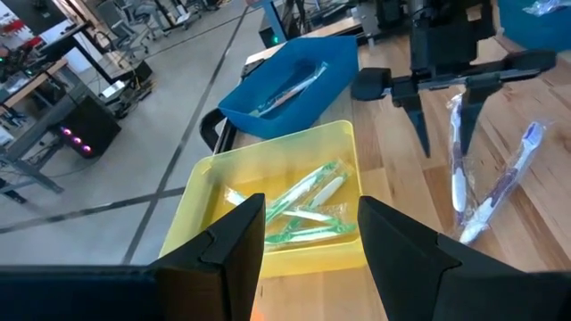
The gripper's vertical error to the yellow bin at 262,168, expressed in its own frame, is 111 millimeters down.
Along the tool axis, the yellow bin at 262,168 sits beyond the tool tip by 339 millimeters.
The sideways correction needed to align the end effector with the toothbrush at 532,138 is 274 millimeters to the right.
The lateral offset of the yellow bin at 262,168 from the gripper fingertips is 51 millimeters to the left.
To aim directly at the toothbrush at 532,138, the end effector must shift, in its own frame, down.
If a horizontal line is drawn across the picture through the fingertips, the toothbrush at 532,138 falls above it.
